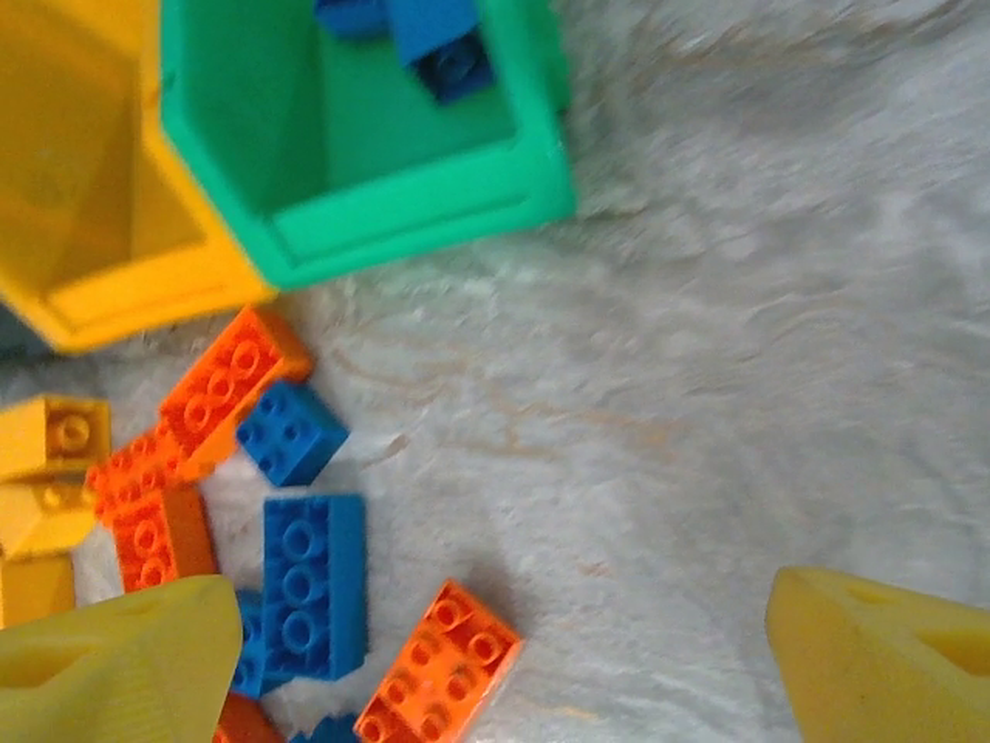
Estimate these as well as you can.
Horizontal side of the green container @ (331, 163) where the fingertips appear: right
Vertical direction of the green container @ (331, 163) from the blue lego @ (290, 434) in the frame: up
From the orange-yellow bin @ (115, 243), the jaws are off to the right as seen in the photo.
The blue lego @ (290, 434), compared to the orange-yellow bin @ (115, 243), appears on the right side in the image.
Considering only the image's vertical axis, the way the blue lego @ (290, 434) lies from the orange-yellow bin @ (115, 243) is down.
